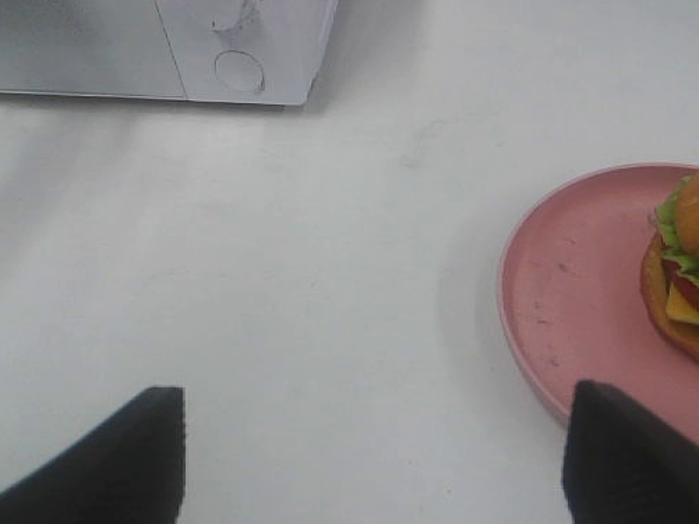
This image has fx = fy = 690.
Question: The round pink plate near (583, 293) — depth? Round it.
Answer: Approximately 16 inches

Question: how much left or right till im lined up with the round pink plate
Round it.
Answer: Right 5 inches

